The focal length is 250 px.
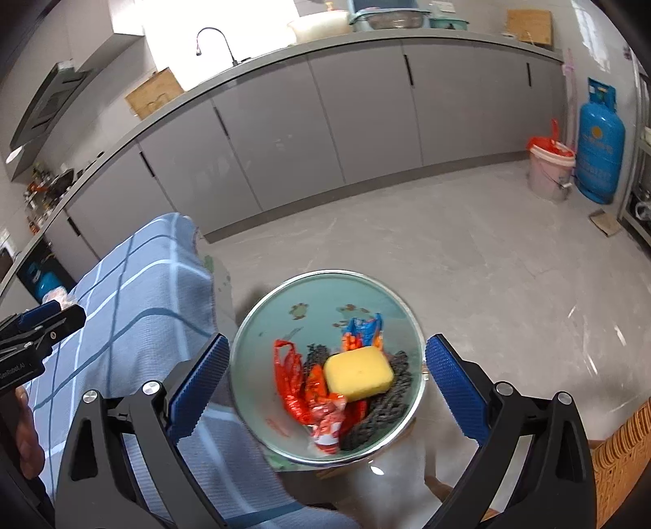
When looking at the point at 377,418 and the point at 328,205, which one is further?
the point at 328,205

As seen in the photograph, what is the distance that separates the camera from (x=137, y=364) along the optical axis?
0.528 ft

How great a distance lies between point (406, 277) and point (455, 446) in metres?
0.532

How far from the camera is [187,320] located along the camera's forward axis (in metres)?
0.240

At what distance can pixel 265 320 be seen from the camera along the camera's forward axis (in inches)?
12.46

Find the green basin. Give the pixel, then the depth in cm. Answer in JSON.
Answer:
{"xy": [285, 301], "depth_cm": 32.3}

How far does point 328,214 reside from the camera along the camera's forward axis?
45.50 inches

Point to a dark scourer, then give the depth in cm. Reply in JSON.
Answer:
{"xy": [390, 401], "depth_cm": 21.5}

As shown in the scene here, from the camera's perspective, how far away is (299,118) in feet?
2.981

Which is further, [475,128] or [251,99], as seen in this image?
[475,128]

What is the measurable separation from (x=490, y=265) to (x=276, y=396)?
2.468ft

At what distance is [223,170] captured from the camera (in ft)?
3.325

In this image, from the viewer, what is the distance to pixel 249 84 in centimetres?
77.5

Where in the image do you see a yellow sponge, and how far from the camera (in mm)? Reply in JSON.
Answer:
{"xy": [359, 374], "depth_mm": 245}

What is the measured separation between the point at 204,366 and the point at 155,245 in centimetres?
34.1

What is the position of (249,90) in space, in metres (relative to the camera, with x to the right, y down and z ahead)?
(-0.307, -0.711, 0.793)

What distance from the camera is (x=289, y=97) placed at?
0.842 m

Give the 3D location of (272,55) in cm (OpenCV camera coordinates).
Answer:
(-20.5, -81.9, 69.4)

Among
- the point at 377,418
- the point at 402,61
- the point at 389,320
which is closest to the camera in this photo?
the point at 377,418

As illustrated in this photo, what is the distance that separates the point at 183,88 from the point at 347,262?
1361 mm
